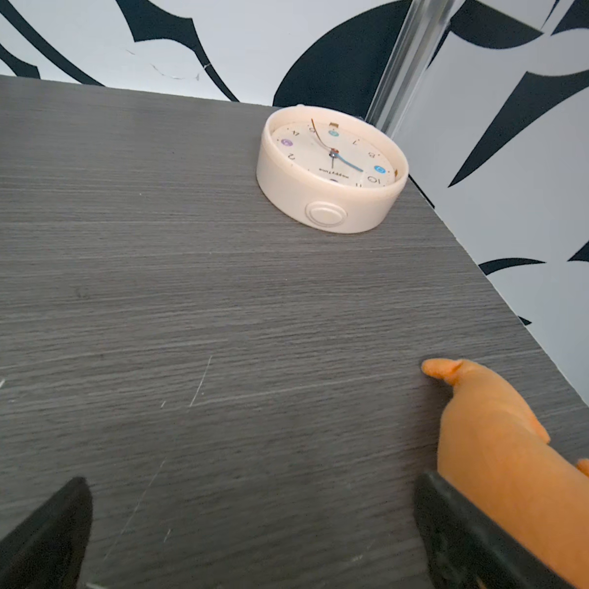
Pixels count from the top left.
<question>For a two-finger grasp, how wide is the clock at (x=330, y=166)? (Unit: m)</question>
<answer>0.111 meters wide.</answer>
